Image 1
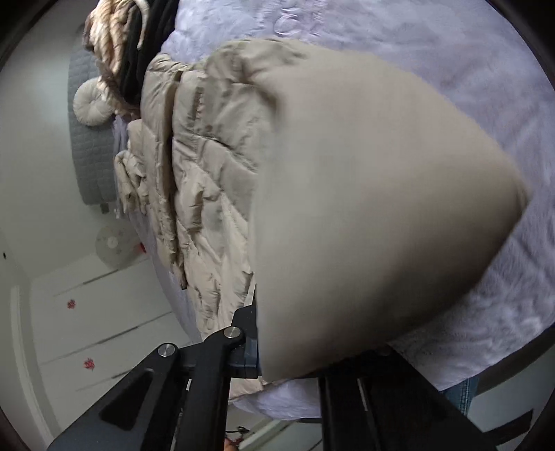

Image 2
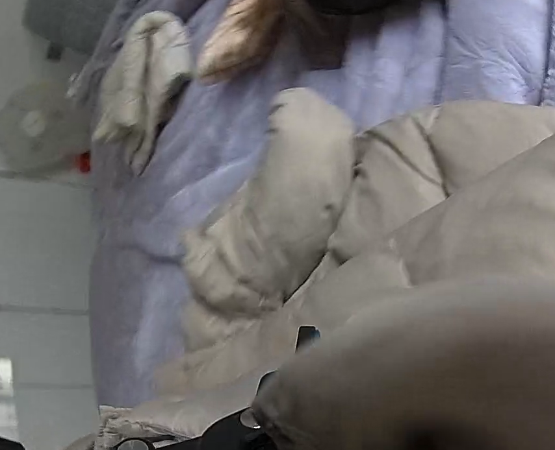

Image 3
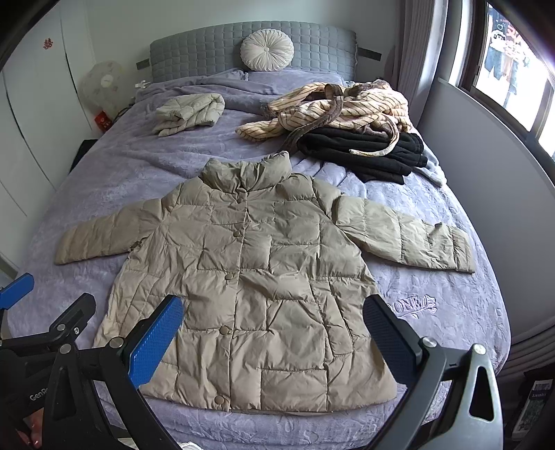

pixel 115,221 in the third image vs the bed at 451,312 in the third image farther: pixel 115,221 in the third image
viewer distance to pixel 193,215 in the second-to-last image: 1.8 feet
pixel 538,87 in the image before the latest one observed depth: 0.6 feet
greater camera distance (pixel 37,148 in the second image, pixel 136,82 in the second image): pixel 37,148 in the second image
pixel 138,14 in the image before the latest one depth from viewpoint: 3.1 feet
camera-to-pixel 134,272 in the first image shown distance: 6.1 feet
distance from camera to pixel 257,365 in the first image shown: 0.2 feet
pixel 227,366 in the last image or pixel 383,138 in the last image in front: pixel 227,366 in the last image
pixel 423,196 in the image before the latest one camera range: 0.7 feet
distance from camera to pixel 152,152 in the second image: 2.5 feet
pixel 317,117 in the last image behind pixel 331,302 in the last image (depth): 1.2 feet
